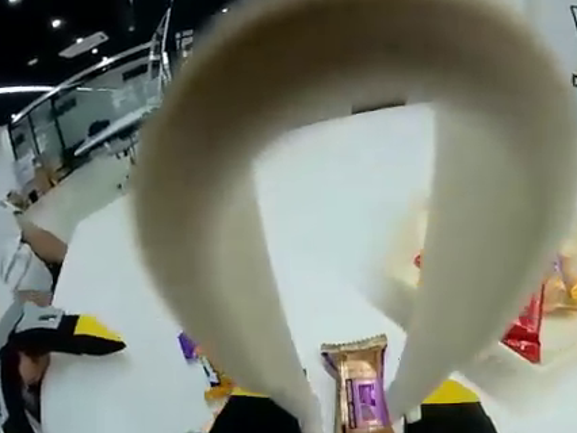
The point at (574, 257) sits 142 mm from the camera.
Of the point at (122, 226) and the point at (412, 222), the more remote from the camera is the point at (122, 226).
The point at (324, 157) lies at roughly 460 mm from the camera.
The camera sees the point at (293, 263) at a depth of 253 mm.
